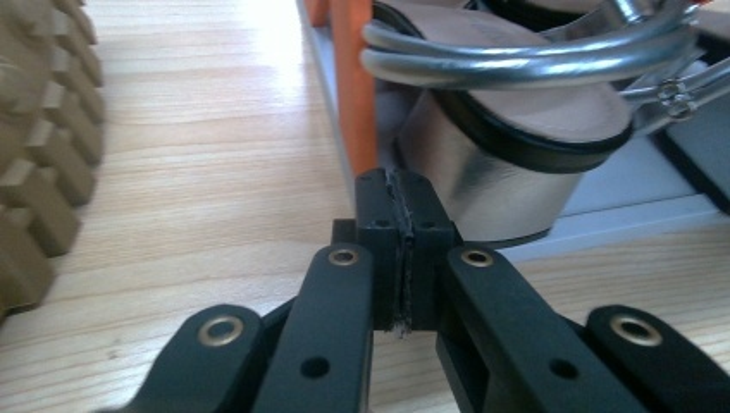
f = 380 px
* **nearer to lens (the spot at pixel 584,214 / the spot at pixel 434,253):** spot at pixel 434,253
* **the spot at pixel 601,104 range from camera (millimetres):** 95
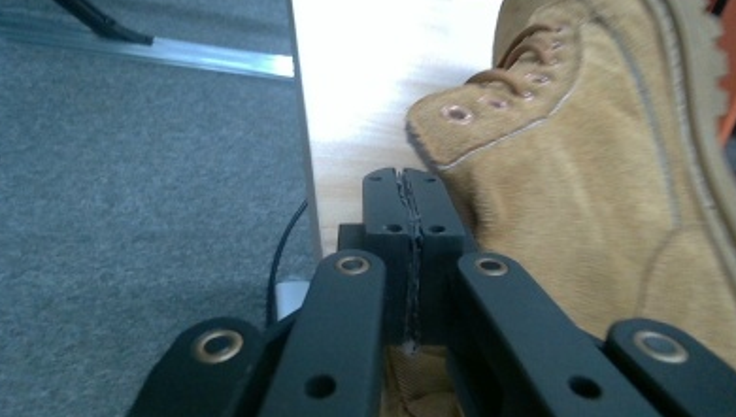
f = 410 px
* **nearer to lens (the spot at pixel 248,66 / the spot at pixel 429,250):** spot at pixel 429,250
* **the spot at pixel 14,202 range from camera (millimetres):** 774
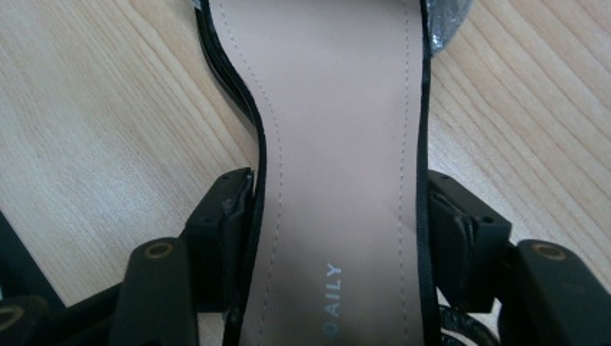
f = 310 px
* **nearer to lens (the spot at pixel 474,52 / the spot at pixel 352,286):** spot at pixel 352,286
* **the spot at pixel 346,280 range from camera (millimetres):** 77
